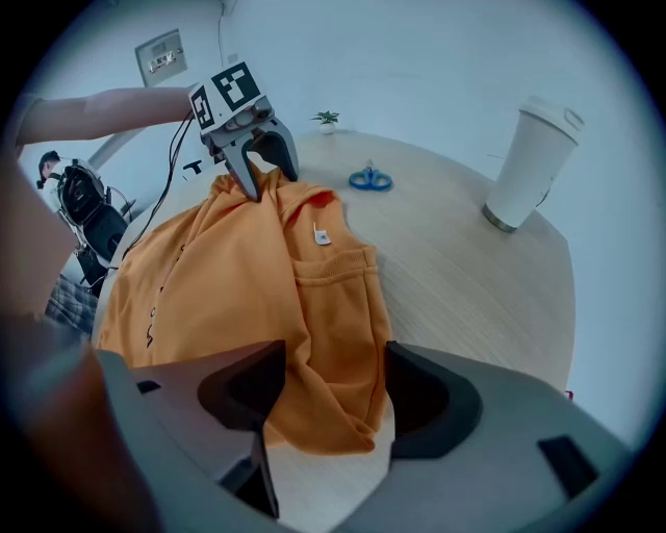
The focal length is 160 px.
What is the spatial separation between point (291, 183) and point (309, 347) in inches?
9.56

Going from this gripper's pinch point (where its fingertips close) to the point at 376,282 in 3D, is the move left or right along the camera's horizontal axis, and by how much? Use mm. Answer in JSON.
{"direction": "right", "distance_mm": 43}

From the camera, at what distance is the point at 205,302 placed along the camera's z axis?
0.14 m

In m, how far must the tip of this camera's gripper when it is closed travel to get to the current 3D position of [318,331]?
0.01

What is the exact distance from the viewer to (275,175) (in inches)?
9.53

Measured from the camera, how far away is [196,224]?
0.686 ft

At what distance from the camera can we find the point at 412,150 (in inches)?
14.41

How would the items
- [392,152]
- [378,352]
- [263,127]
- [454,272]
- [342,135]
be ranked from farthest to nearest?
[342,135], [392,152], [263,127], [454,272], [378,352]

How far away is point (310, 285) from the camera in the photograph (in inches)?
5.29

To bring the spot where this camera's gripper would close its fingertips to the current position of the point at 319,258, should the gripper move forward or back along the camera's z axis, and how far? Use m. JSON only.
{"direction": "forward", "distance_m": 0.042}

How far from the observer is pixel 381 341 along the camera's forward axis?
0.353ft

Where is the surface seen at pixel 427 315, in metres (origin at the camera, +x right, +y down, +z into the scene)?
(0.081, 0.043, 0.122)

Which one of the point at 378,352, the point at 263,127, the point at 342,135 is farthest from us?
the point at 342,135

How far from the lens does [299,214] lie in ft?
0.63

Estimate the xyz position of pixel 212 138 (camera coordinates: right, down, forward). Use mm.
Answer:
(-157, -165, 140)

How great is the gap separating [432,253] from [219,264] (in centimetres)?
24.9

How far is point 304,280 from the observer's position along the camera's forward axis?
0.449 feet

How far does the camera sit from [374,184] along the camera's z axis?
0.765ft

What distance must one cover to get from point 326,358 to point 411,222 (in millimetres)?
184

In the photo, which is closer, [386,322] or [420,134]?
[386,322]

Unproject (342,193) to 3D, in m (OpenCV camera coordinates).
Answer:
(0.015, -0.118, 0.240)

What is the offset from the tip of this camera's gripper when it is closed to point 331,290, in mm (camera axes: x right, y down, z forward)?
(5, -32, 24)

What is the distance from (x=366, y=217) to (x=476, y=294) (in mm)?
155

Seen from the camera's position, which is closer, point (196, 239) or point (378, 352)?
point (378, 352)

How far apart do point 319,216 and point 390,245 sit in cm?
9.1

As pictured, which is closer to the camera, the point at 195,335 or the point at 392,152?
the point at 195,335

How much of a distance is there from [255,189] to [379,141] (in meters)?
0.46
